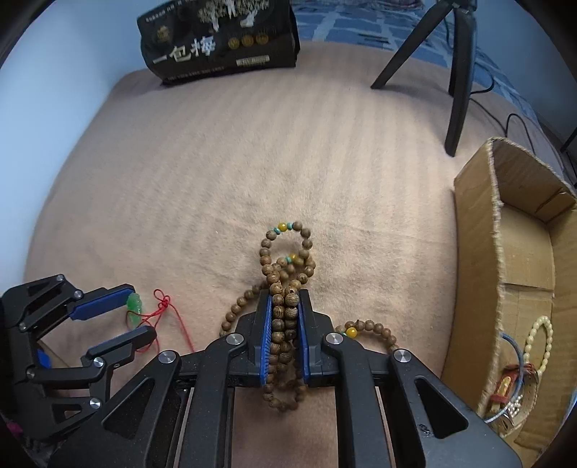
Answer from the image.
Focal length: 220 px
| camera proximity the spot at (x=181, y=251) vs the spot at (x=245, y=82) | spot at (x=181, y=251) |
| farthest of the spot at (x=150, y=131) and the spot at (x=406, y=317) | spot at (x=150, y=131) |
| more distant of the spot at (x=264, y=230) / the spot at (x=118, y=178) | spot at (x=118, y=178) |
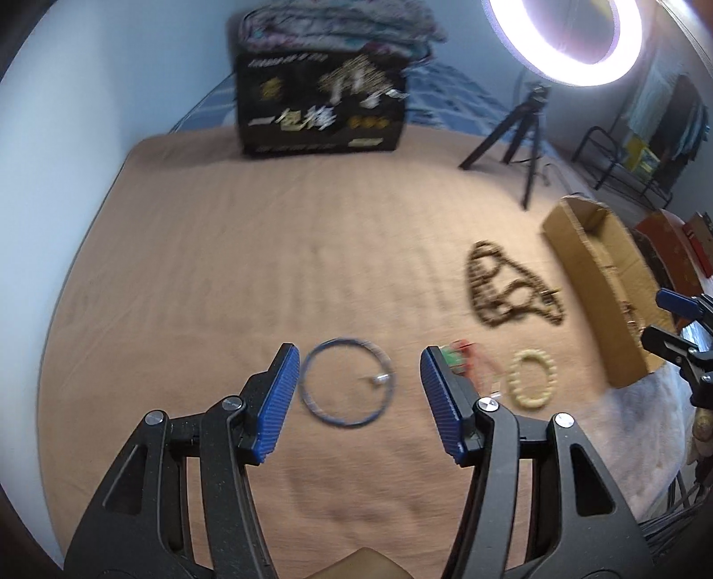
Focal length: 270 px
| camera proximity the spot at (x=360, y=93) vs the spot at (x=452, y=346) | spot at (x=452, y=346) |
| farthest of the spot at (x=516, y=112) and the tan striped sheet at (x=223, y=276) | spot at (x=516, y=112) |
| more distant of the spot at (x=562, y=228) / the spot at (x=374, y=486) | spot at (x=562, y=228) |
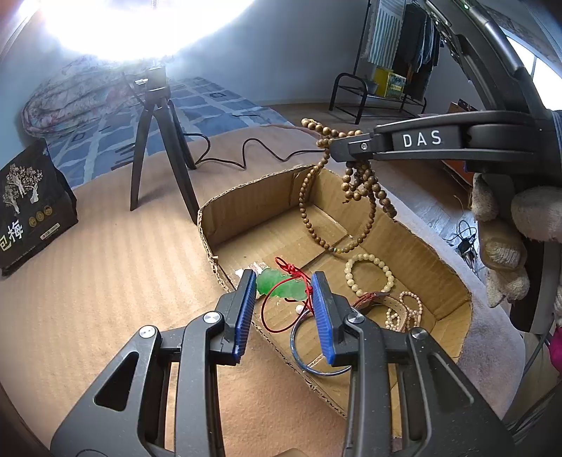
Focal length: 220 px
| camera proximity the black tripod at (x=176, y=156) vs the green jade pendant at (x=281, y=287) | green jade pendant |
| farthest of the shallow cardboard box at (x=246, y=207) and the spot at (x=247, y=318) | shallow cardboard box at (x=246, y=207) |
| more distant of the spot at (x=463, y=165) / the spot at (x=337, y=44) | spot at (x=337, y=44) |
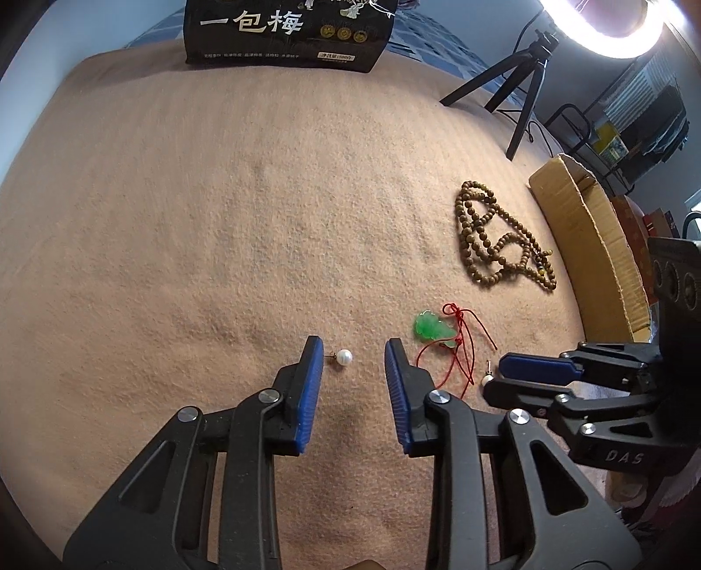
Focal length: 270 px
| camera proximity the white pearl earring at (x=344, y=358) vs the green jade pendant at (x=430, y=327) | white pearl earring |
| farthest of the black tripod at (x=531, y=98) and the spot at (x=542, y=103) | spot at (x=542, y=103) |
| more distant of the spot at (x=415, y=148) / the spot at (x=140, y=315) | spot at (x=415, y=148) |
